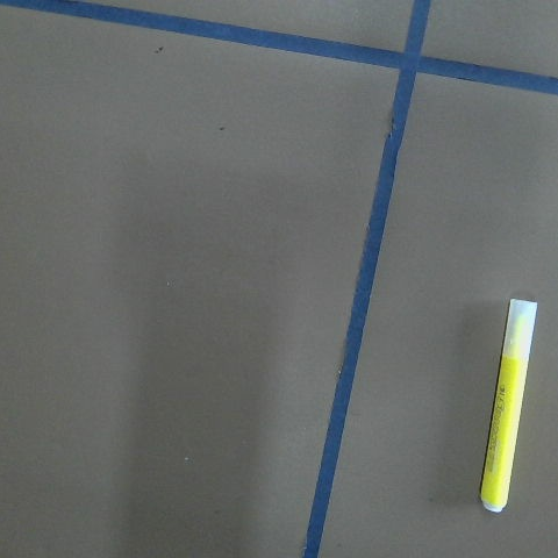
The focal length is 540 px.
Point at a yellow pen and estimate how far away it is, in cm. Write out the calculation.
Location: (522, 310)
Edge pixels: (491, 511), (523, 299)
Size in the image = √((523 - 491)² + (511 - 299)²) = 214 px
True size ≈ 13.5 cm
Distance = focal length × true size / size in the image = 540 × 13.5 / 214 = 34.1 cm
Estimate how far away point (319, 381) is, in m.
0.349
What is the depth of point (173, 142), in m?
0.349
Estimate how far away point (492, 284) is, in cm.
33.8
